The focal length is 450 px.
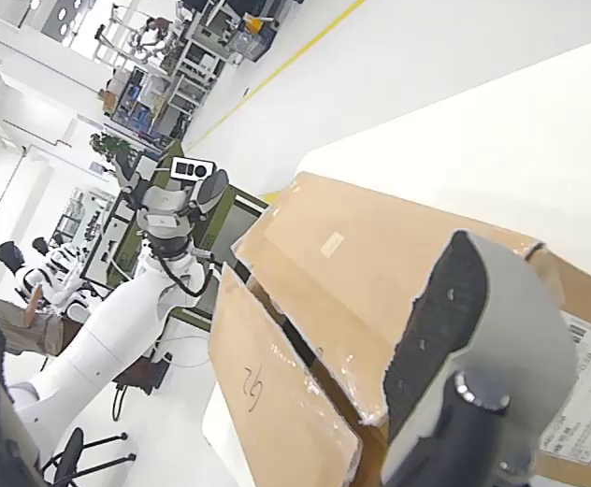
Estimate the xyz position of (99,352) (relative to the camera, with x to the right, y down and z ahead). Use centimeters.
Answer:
(-27.6, 15.4, 58.7)

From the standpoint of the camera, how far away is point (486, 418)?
7.3cm

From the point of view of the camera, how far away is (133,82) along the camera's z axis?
5631mm

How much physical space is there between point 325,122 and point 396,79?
594 mm

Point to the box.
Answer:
(330,289)

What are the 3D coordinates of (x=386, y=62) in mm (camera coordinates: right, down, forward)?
(471, -966, 2423)

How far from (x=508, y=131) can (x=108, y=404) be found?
3.934m

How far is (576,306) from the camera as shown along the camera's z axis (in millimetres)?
243

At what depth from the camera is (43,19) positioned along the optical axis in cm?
589.5

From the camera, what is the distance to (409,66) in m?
2.204

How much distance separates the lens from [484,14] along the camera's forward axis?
1.869 m

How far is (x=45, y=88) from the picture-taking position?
5.260 metres

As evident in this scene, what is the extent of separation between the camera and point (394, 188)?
629 mm

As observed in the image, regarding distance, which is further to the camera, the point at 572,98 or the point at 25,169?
the point at 25,169

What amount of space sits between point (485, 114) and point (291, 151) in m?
2.500

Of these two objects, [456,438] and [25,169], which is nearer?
[456,438]

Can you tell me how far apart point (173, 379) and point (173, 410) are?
0.854 feet

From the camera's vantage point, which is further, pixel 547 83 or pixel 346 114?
pixel 346 114
